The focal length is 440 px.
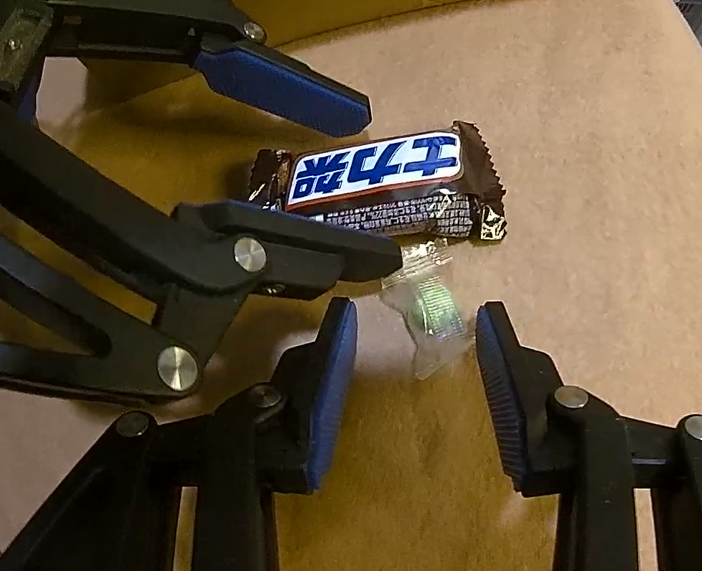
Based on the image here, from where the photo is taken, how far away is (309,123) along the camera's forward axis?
0.133 m

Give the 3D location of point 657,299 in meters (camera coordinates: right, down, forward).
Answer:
(0.098, 0.009, 0.119)

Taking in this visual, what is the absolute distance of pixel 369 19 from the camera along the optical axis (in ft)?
0.516

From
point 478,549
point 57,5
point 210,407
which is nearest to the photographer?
point 57,5

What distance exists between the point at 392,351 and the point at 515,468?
0.213 ft

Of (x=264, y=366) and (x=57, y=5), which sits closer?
(x=57, y=5)

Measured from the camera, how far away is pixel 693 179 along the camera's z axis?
12.1 centimetres

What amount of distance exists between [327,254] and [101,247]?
5.2cm

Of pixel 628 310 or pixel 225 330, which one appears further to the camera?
pixel 628 310

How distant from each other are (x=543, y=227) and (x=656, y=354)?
0.189ft

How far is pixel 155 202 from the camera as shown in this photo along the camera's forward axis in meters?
0.163

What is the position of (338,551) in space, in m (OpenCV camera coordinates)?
(-0.007, 0.089, 0.128)

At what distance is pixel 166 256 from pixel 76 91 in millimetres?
187

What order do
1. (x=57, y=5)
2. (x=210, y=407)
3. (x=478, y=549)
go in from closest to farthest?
1. (x=57, y=5)
2. (x=478, y=549)
3. (x=210, y=407)

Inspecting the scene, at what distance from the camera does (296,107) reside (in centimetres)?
12.5

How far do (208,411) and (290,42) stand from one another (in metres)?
0.148

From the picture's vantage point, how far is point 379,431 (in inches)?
5.23

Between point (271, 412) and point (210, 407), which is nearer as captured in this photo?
point (271, 412)

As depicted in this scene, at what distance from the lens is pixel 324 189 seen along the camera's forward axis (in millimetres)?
131

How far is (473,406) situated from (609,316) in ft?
0.167

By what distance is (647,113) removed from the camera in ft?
0.421

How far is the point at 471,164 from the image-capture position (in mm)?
127

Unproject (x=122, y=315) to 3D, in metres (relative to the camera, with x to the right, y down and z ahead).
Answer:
(-0.037, 0.006, 0.065)
